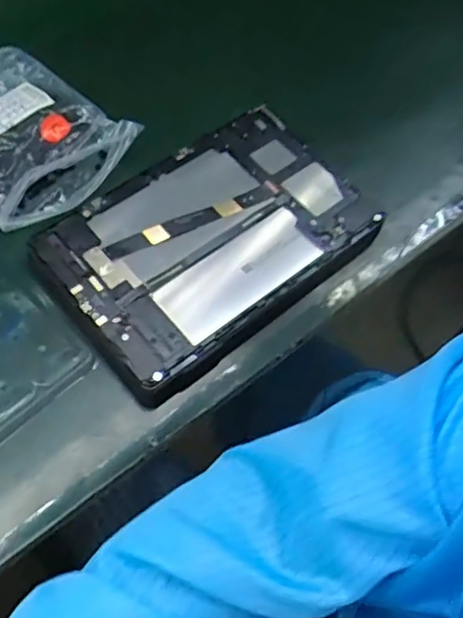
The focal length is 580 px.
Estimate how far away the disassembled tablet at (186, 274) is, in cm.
44.8
